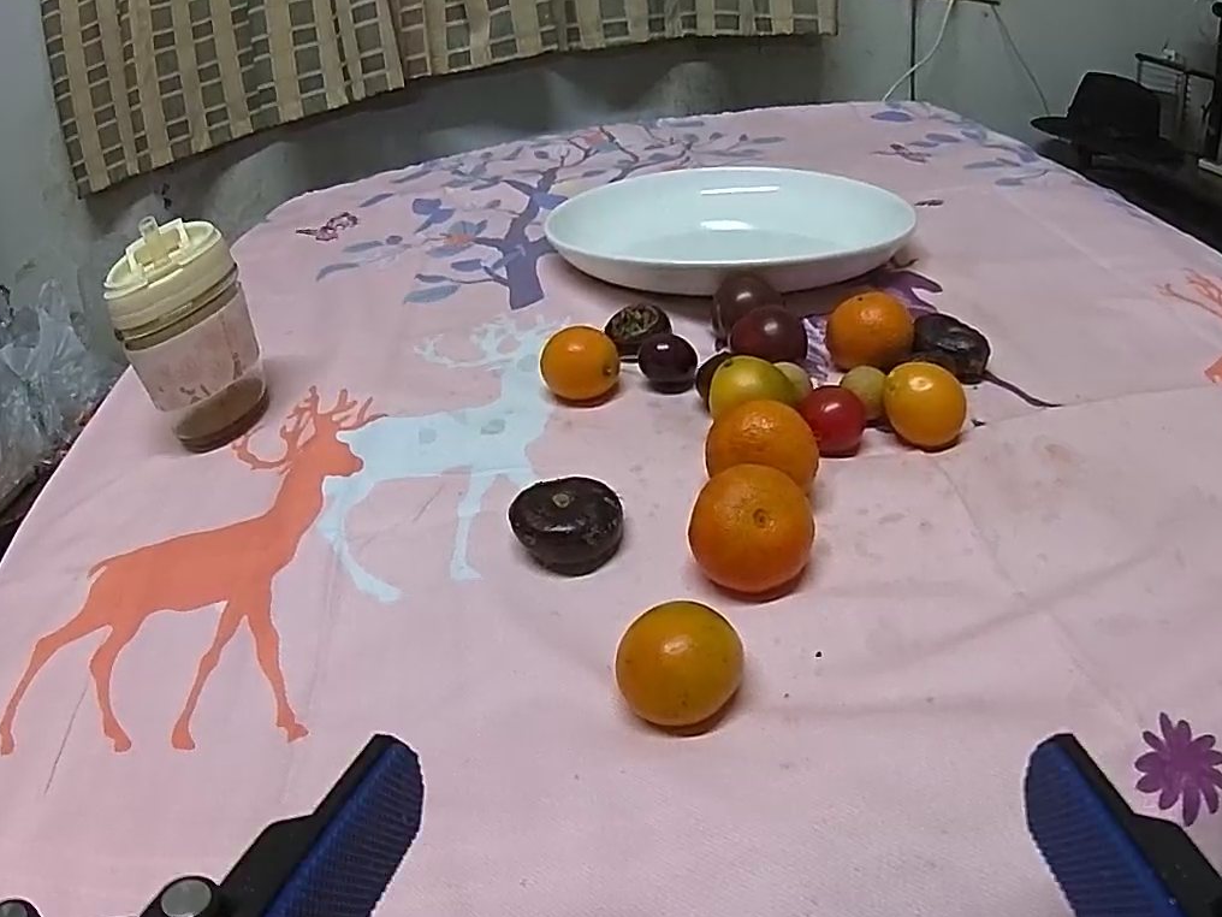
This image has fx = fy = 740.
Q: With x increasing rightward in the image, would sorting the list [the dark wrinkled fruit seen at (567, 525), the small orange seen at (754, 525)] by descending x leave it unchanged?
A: no
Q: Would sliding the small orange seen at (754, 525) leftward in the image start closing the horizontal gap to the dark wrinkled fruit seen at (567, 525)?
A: yes
